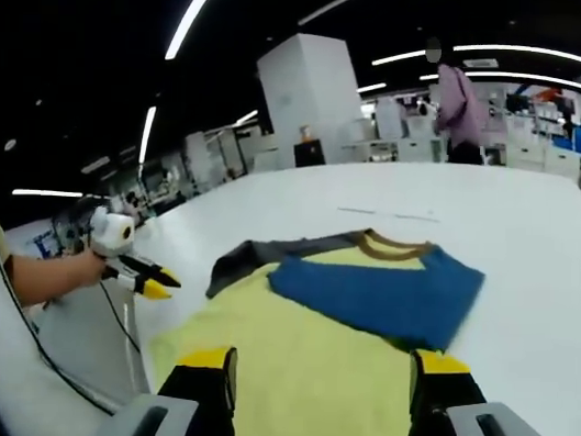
1. Need the camera-distance difference: the spot at pixel column 286, row 118 minus the spot at pixel column 304, row 345. Give it in feet. Use a full sentence.
The range offset of the spot at pixel column 286, row 118 beyond the spot at pixel column 304, row 345 is 10 ft.
